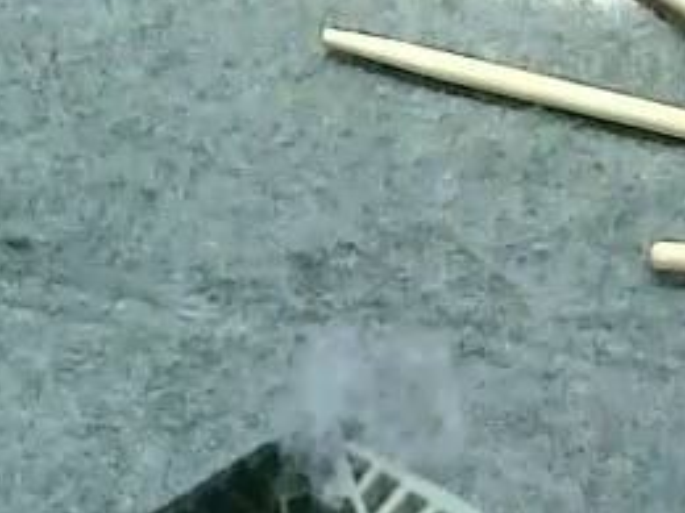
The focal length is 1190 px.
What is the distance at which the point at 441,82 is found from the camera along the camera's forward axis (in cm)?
24.7

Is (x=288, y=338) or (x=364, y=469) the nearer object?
(x=364, y=469)

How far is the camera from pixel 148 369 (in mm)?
246

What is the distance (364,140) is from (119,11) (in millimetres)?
61

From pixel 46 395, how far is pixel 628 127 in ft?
0.43

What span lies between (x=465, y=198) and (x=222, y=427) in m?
0.07

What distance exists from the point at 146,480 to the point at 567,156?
0.11 meters

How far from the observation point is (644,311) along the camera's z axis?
0.24 metres

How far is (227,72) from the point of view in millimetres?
253

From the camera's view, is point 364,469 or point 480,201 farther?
point 480,201

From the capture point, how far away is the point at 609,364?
235mm

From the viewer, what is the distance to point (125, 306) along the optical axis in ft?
0.81

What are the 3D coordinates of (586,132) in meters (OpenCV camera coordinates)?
(0.050, -0.025, 0.242)

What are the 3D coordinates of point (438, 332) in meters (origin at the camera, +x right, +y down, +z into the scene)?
(0.020, 0.016, 0.240)

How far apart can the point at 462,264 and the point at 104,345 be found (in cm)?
7.6

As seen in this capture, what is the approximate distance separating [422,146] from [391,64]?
0.060 ft

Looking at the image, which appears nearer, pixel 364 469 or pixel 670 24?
pixel 364 469

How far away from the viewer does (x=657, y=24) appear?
0.24 m

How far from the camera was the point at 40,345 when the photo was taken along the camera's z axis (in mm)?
250

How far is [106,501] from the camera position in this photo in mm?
243

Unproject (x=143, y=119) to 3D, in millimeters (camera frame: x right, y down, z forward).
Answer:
(-42, -29, 253)
